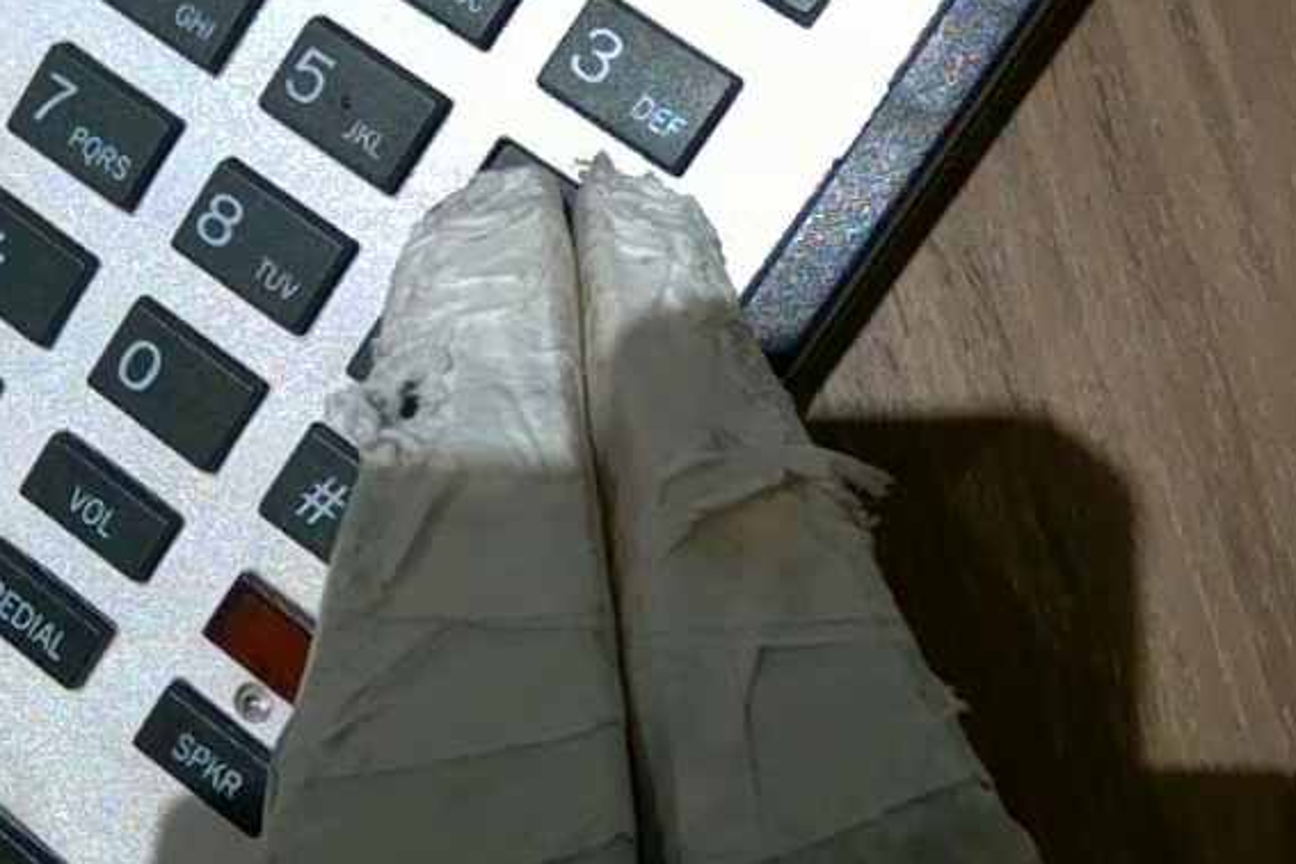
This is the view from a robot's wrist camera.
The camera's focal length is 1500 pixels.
Can u tell how long the keys @ [341, 97] is
Answer:
1.4cm
